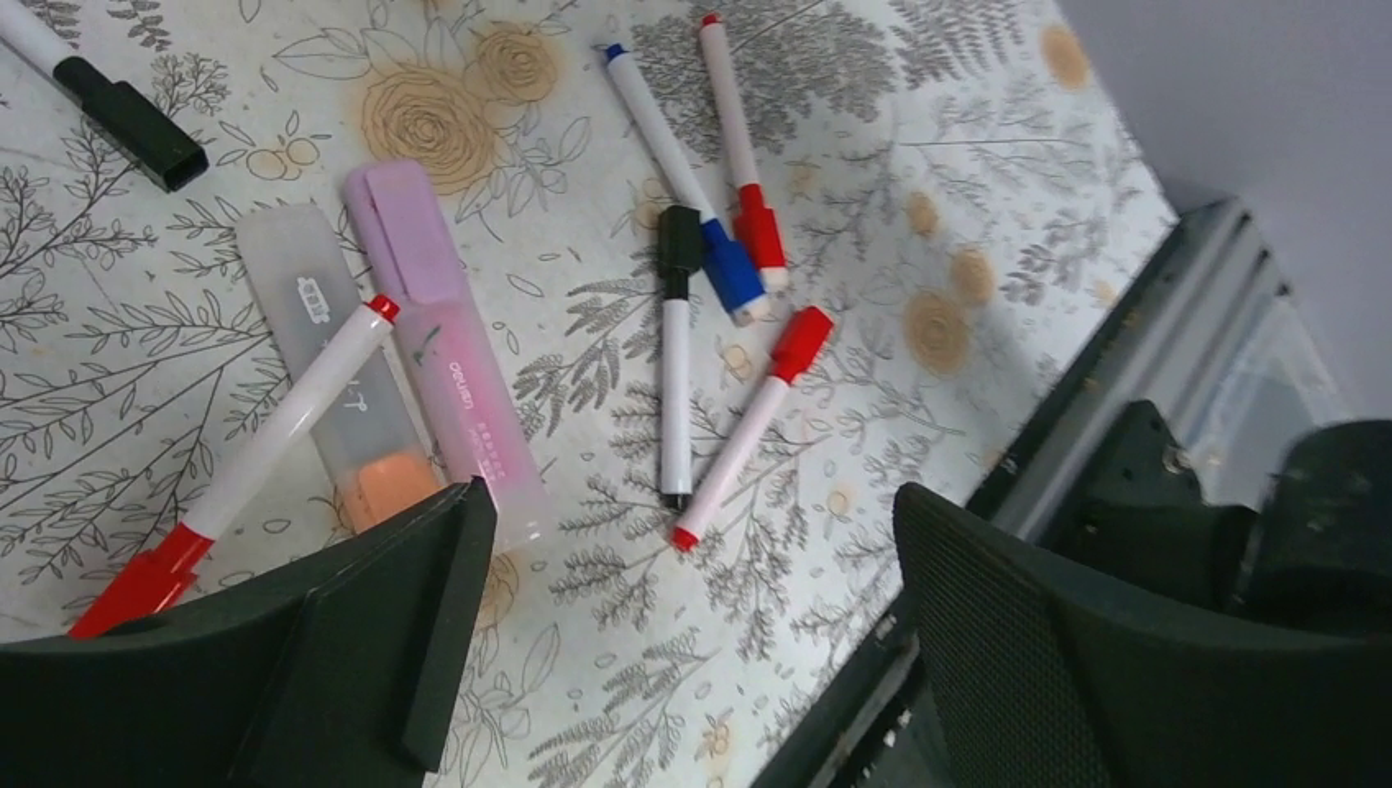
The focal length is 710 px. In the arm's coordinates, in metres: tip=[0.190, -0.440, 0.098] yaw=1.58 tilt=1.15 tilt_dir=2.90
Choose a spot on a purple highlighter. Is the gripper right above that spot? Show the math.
Purple highlighter: at (445, 361)
Going straight down, the gripper lands at: (559, 511)
Error right in the picture: about -0.041 m
Error up in the picture: about 0.039 m
Picture right, in the arm's axes = (cos(yaw), sin(yaw)) = (cos(1.58), sin(1.58)) = (-0.009, 1.000)
Picture up, in the arm's axes = (-sin(yaw), cos(yaw)) = (-1.000, -0.009)
Move = error right * picture right + error up * picture up = -0.041 * (-0.009, 1.000) + 0.039 * (-1.000, -0.009) = (-0.039, -0.041) m
Target = tip + move = (0.190, -0.440) + (-0.039, -0.041) = (0.151, -0.481) m
Length of the move = sqrt((-0.039)^2 + (-0.041)^2) = 0.057 m
Lined up (within 0.02 m)? 0.057 >= 0.02, so no
